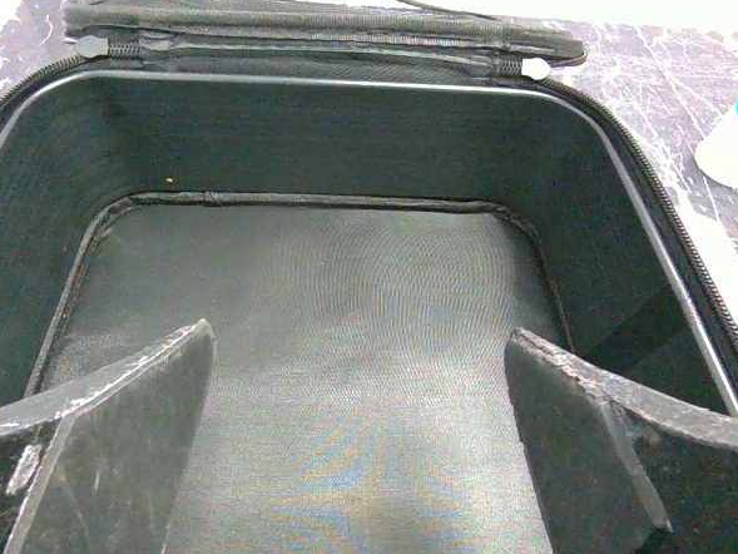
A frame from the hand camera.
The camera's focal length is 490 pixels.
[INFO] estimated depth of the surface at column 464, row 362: 9.1 in
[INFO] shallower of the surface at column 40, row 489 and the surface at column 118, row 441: The surface at column 40, row 489
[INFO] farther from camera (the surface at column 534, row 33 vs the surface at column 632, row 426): The surface at column 534, row 33
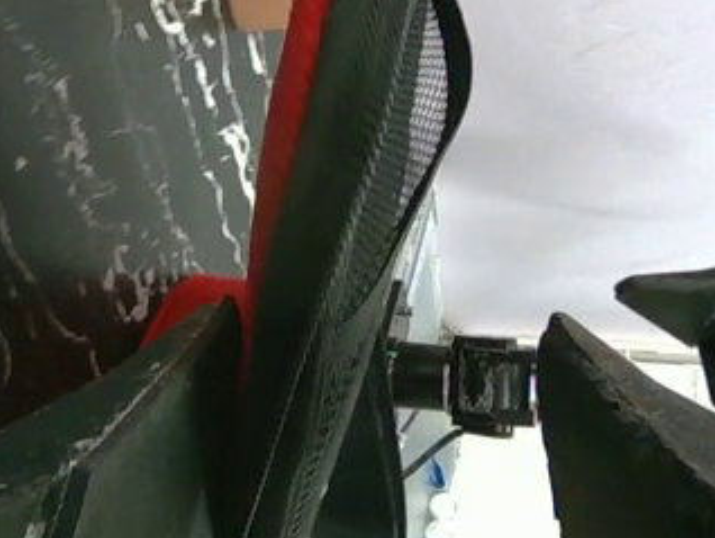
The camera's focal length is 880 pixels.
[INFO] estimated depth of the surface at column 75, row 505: 3.0 in
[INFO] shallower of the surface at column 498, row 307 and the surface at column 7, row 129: The surface at column 7, row 129
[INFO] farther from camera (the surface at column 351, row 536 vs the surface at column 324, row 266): The surface at column 351, row 536
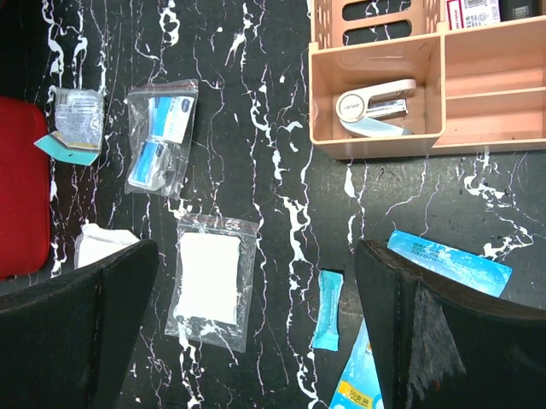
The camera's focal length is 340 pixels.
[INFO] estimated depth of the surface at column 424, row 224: 11.3 in
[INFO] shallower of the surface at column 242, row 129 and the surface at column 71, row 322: The surface at column 71, row 322
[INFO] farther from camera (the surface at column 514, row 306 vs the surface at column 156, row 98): The surface at column 156, row 98
